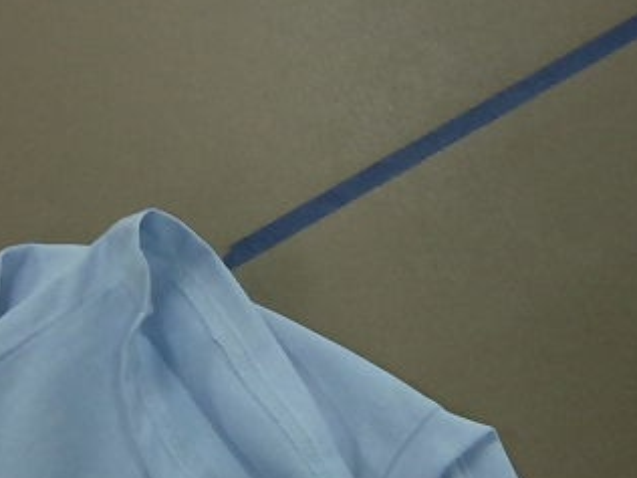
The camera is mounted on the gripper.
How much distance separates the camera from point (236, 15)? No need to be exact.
I'd say 17 inches.

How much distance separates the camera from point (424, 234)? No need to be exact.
I'd say 14 inches.

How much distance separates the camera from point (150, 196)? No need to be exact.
I'd say 15 inches.

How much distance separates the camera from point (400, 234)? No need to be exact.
I'd say 14 inches.

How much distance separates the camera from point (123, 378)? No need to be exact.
I'd say 14 inches.

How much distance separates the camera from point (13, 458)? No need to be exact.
I'd say 14 inches.

